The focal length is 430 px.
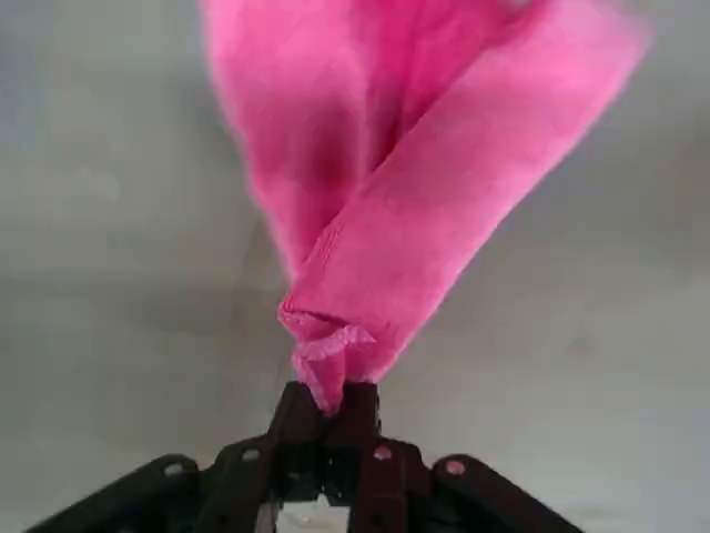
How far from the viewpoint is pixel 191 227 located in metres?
0.227

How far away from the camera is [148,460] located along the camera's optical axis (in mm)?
301

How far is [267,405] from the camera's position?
0.284 meters

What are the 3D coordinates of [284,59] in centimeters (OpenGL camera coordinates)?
(-3.4, 9.6, -19.4)

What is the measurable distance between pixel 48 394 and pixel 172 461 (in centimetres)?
23.6

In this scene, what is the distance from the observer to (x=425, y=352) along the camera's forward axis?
270mm

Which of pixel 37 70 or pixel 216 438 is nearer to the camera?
pixel 37 70

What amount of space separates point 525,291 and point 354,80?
15.2cm

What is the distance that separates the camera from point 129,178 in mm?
215

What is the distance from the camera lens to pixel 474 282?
0.816ft

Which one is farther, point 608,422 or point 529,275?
point 608,422

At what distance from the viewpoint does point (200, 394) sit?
27.7cm

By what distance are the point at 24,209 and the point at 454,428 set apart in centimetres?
28.9

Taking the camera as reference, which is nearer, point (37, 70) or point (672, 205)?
point (37, 70)

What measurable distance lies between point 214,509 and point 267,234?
6.50 inches

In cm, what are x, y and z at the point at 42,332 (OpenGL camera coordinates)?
(-18.7, -3.6, -25.2)

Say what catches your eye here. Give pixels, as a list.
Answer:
- rag (411, 167)

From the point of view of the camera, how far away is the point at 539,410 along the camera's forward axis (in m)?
0.295
